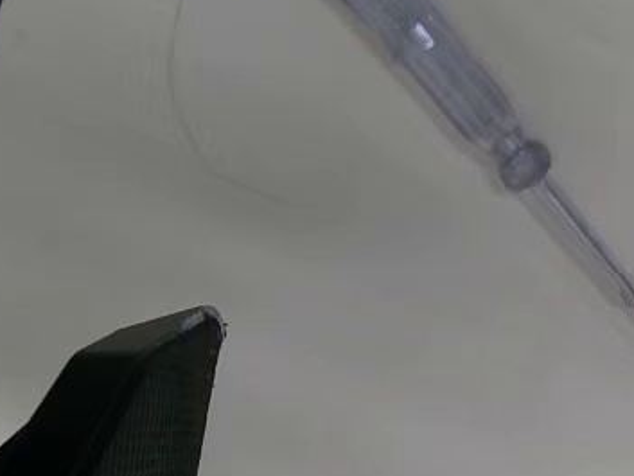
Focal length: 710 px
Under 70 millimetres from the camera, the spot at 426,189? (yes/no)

no

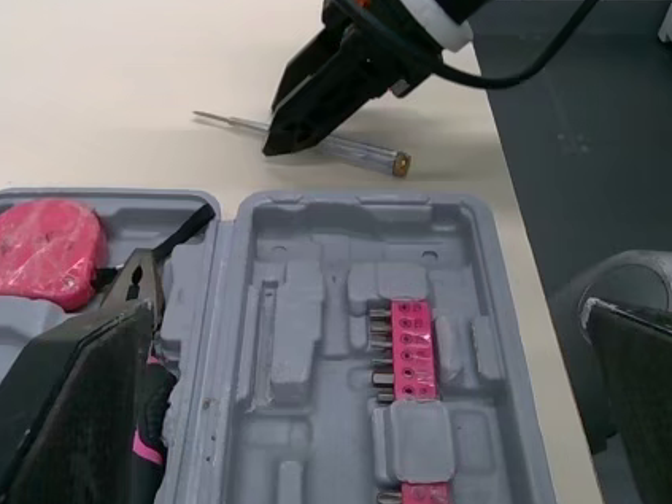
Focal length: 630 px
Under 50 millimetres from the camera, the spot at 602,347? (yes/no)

no

